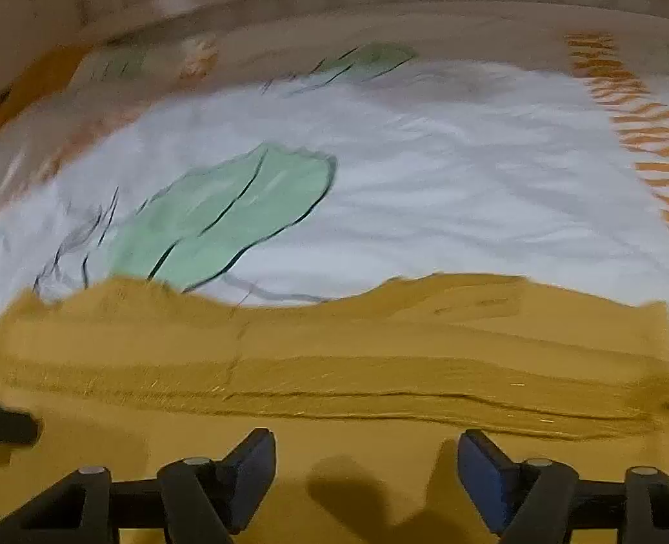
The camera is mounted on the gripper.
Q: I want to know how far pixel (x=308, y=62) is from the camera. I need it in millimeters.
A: 932
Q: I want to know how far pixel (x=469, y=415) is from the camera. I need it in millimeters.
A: 185
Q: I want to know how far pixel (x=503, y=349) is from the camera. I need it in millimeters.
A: 205
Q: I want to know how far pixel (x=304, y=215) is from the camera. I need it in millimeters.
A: 375
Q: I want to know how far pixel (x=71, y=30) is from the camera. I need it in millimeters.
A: 1165
